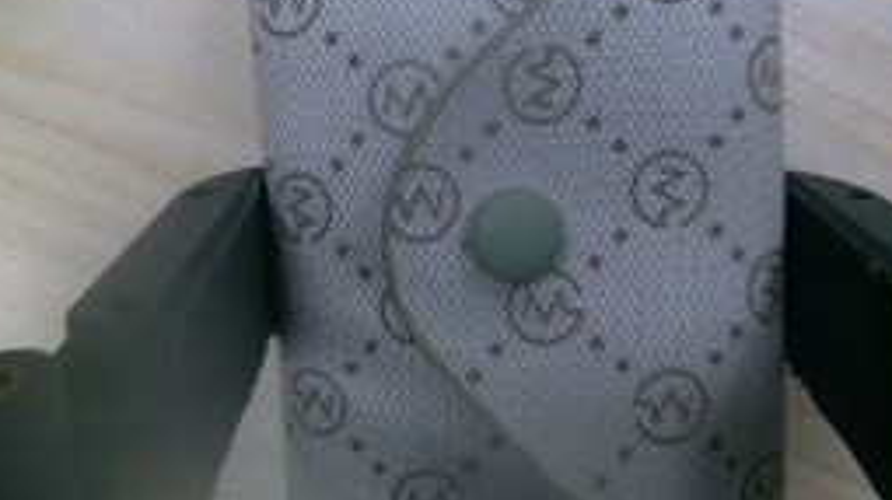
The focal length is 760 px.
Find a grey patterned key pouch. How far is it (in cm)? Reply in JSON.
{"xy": [515, 29], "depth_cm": 7.9}
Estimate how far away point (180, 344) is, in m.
0.064
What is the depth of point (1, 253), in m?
0.113
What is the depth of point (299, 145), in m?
0.090
